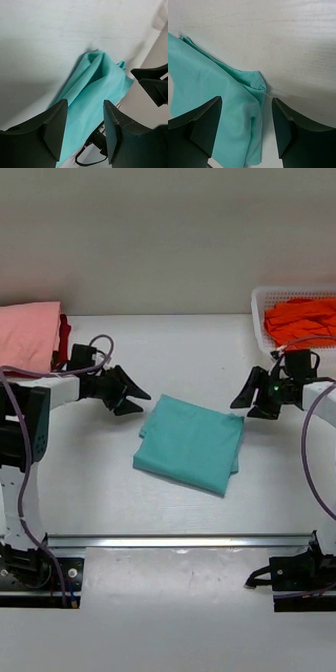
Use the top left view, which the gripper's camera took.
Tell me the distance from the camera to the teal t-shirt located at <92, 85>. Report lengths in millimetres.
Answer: 209 mm.
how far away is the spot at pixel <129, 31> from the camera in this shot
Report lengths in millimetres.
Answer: 263 mm.
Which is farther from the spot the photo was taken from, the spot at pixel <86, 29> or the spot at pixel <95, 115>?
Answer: The spot at pixel <95, 115>.
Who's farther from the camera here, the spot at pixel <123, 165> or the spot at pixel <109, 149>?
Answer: The spot at pixel <109, 149>.
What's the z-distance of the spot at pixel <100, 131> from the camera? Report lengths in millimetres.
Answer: 670 mm.
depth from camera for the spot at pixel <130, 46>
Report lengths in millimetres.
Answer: 336 mm.
